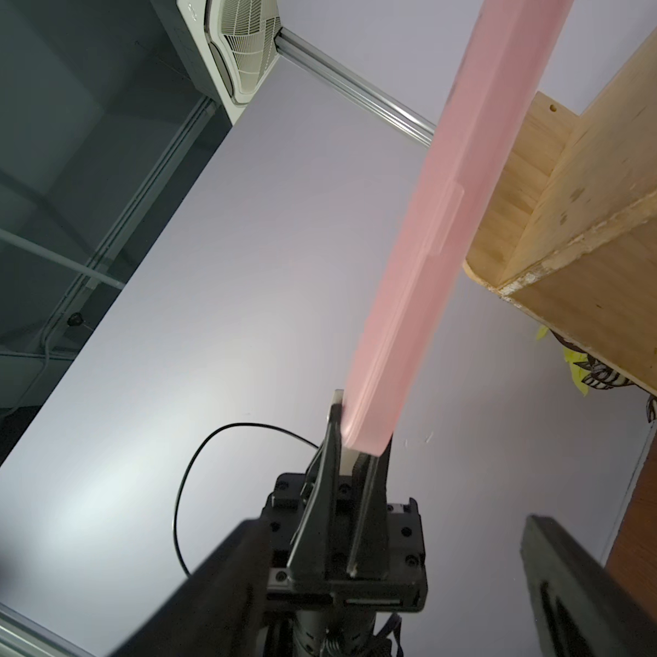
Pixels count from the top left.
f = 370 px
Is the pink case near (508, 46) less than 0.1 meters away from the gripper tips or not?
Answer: No.
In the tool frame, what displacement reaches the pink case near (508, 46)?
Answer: Right by 0.035 meters, up by 0.112 meters and forward by 0.084 meters.
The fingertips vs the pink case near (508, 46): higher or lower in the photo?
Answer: Lower.
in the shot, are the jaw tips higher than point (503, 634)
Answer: Yes.
